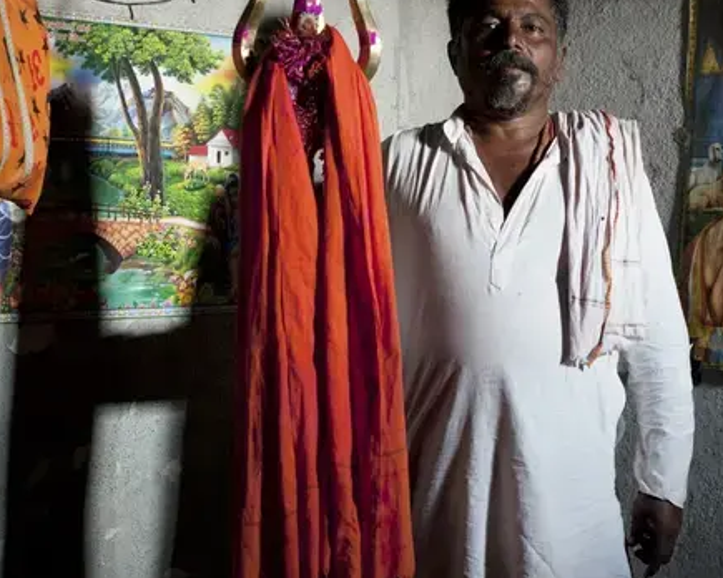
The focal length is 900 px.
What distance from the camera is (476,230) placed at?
1.57m

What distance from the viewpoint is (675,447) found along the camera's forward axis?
1.61m

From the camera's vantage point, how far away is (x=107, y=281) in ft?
6.36

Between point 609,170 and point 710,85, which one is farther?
point 710,85

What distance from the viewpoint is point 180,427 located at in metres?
2.08

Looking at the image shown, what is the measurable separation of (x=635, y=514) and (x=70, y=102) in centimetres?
137

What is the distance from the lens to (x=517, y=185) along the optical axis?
5.33 ft

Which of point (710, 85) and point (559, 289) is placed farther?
point (710, 85)

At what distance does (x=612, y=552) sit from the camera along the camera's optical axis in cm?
157

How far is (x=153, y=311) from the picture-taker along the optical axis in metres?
2.01

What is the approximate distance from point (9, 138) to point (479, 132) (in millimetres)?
806

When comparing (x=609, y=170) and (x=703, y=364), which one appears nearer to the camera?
(x=609, y=170)

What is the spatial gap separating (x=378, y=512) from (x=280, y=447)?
19 centimetres

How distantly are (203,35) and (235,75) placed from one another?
11 centimetres

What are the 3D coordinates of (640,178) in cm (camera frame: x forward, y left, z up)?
(161, -50, 20)

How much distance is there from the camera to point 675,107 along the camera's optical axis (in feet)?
6.68

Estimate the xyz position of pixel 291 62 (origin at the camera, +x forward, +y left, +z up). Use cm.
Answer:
(148, 11, 37)

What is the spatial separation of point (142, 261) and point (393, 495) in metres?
0.83

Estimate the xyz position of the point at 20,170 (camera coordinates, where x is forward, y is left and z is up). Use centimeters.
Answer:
(143, 53, 18)

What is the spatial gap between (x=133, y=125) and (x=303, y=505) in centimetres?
94

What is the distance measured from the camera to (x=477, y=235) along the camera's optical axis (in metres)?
1.56
